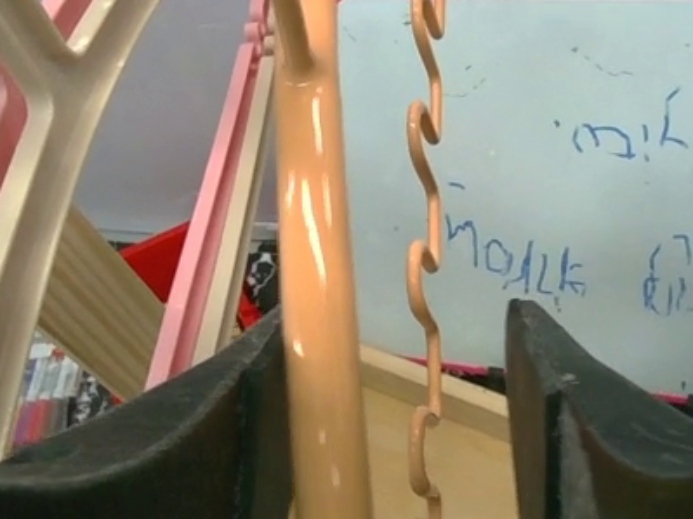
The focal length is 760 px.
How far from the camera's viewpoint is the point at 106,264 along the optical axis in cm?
36.3

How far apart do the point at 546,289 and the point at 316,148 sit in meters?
0.464

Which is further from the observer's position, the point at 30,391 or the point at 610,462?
the point at 30,391

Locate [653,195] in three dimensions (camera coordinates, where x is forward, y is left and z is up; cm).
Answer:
(49.5, -21.2, 4.4)

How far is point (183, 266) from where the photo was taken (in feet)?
0.855

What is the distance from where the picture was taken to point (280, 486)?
0.423 feet

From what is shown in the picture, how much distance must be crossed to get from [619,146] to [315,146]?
42.4cm

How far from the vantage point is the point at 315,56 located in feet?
0.405

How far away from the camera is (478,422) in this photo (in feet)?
1.901

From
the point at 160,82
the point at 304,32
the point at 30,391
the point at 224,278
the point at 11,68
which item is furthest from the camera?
the point at 30,391

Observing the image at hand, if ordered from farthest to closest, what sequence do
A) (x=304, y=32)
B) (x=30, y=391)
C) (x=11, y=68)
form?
(x=30, y=391) > (x=11, y=68) > (x=304, y=32)

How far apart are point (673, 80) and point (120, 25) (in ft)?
1.261

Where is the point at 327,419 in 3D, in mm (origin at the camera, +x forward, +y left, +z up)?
(110, 2, -23)

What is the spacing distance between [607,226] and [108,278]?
33.3cm

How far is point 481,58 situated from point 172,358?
1.130 ft

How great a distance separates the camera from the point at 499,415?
0.557 m

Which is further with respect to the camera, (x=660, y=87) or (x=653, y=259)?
(x=653, y=259)

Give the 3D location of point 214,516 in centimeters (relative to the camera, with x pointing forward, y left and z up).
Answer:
(9.3, 1.5, -3.0)

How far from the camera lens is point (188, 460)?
0.274 feet

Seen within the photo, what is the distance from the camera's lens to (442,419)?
1.987ft

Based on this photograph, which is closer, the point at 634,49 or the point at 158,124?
the point at 634,49

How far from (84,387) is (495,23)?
48.0 centimetres

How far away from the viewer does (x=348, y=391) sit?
0.111 metres
